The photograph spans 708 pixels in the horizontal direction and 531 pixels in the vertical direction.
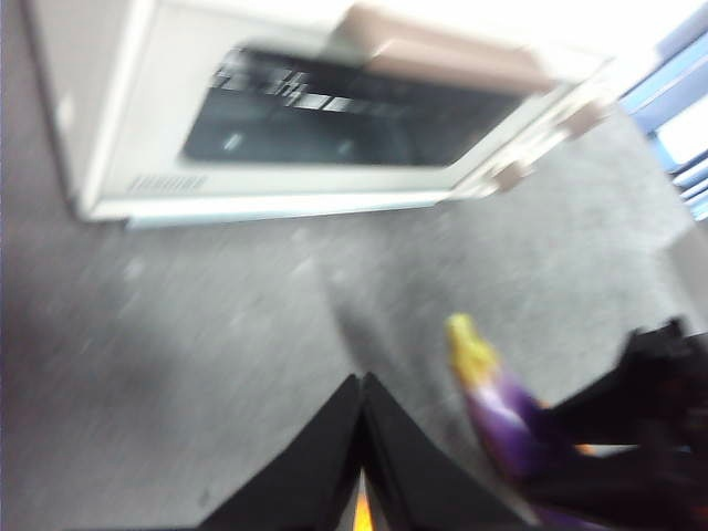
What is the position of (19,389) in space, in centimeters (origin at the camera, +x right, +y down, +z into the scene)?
(-17.1, 6.2, 25.1)

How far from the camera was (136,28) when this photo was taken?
188mm

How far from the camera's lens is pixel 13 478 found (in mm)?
234

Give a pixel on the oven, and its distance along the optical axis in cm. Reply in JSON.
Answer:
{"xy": [145, 155], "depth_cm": 25.6}

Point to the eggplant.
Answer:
(503,404)

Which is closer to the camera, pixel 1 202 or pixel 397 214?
pixel 1 202

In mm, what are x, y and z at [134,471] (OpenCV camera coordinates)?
(-118, 107, 262)

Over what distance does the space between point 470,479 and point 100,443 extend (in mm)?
248

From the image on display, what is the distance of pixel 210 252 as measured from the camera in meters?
0.344

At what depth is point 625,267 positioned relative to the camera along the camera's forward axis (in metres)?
0.661

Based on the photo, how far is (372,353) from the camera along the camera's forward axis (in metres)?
0.377

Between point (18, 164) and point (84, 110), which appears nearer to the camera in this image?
point (84, 110)

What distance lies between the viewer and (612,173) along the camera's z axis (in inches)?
30.64

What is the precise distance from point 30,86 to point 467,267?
1.227ft

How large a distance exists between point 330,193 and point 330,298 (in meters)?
0.079

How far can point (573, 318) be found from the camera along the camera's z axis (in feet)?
1.779

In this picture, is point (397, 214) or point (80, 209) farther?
point (397, 214)

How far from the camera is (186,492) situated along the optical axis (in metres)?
0.270

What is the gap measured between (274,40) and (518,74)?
12.8 centimetres
